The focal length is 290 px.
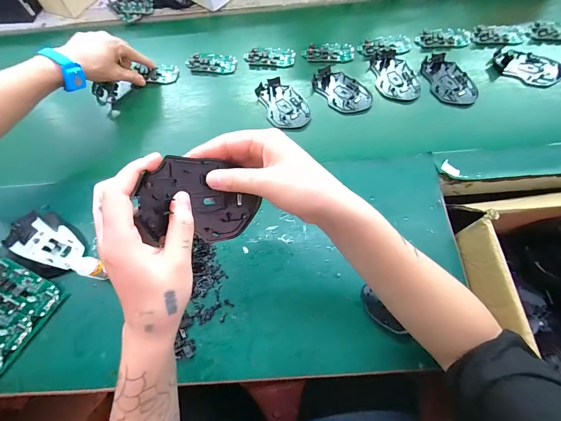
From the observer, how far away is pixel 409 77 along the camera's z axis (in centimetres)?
53.3

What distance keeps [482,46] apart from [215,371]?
71.6 cm

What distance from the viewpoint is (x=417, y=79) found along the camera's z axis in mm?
529

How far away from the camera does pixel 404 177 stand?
45.0cm

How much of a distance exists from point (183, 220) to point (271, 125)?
0.320 m

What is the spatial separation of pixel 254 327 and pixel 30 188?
40.9 centimetres

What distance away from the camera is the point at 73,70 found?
437mm

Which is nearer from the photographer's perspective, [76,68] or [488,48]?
[76,68]

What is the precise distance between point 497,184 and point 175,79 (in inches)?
23.38

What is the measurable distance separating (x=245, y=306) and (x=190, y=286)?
0.550ft

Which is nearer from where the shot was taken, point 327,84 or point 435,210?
point 435,210

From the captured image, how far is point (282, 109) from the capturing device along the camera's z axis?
1.701 ft

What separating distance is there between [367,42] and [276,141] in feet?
1.458

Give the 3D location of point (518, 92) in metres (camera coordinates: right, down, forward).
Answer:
(0.421, -0.209, 0.516)

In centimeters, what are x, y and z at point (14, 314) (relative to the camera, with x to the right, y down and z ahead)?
(-34.9, 13.7, 38.3)

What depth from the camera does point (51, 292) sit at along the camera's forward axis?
1.308ft

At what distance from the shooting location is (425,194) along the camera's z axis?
0.436 m

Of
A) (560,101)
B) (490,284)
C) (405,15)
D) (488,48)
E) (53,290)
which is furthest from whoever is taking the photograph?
(405,15)

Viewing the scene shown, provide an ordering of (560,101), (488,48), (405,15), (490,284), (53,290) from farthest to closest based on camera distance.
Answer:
(405,15)
(488,48)
(560,101)
(53,290)
(490,284)

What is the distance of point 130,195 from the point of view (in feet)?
0.707

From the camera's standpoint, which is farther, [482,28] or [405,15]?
[405,15]

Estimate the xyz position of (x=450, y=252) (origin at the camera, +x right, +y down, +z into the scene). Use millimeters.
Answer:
(233, 58, 400)

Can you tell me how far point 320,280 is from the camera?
39.7cm
